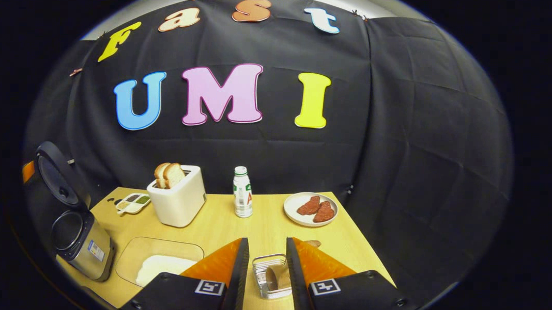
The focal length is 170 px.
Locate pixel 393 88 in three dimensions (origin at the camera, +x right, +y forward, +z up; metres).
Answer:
(0.662, 0.681, 0.434)

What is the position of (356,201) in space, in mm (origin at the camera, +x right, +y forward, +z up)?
(510, 915, -324)

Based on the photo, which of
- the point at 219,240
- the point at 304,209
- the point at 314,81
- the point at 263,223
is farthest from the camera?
the point at 314,81

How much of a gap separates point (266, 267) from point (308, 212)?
0.329m

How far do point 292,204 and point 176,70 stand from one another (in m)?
0.856

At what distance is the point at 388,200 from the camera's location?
73.1 cm

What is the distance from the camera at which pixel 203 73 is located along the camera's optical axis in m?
0.613

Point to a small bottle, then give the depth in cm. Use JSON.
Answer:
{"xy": [242, 193], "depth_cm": 52.1}

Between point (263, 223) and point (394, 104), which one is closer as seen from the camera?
point (263, 223)

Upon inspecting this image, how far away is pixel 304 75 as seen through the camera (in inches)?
28.18

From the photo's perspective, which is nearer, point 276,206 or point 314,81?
point 276,206

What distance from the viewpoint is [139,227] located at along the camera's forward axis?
0.370 metres

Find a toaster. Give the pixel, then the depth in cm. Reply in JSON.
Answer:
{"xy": [179, 198], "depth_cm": 42.2}

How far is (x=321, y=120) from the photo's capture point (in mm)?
800

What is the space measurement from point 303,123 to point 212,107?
0.432 metres

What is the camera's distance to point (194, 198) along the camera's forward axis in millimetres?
523

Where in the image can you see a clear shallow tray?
(158, 260)

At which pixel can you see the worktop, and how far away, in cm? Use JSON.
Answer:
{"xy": [225, 224], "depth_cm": 50.0}

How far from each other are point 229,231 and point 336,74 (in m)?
0.944

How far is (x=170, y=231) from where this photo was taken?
40.5 centimetres

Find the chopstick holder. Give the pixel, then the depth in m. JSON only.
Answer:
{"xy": [269, 275], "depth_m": 0.240}

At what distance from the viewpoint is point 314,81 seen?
735 millimetres
